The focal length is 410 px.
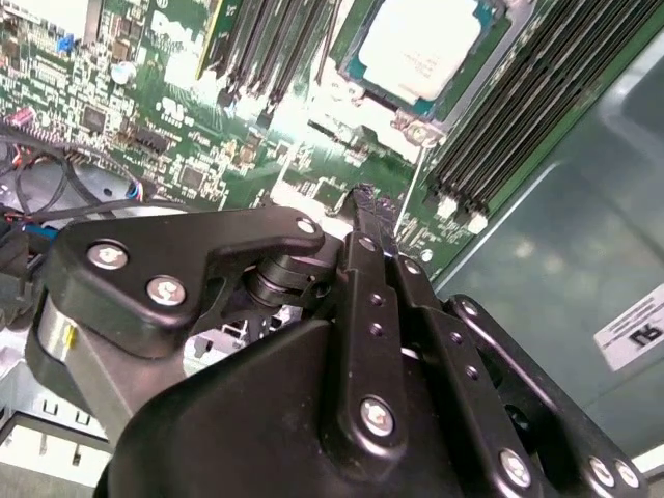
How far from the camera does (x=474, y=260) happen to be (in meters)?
0.242

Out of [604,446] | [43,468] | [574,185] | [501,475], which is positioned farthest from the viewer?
[43,468]

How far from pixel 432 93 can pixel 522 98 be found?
0.045 m

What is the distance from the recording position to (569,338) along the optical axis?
0.519ft

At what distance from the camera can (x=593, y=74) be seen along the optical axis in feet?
0.619

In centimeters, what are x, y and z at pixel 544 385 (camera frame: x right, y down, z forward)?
(5.2, 3.4, 10.0)

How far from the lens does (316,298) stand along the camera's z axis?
0.384 feet

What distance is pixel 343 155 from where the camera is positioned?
22.3cm

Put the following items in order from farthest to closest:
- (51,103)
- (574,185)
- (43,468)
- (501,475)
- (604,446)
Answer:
(43,468)
(51,103)
(574,185)
(604,446)
(501,475)

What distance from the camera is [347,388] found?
0.065 meters

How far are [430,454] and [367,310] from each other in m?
0.030

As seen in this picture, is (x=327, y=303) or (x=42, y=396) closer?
(x=327, y=303)

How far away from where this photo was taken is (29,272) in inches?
7.62

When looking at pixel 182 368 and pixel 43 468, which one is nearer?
pixel 182 368

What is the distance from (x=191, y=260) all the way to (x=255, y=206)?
166 mm

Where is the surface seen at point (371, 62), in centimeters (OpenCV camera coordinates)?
(1.9, -8.4, 18.7)

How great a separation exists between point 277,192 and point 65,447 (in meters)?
0.465

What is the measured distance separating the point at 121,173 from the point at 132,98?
0.048m

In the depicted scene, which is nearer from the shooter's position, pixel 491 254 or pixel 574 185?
pixel 574 185

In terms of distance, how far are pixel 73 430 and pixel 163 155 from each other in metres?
0.177

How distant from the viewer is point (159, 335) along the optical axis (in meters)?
0.067

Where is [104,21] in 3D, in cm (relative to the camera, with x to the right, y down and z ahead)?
(-10.7, -10.7, 19.2)

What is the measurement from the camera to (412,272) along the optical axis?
126 mm
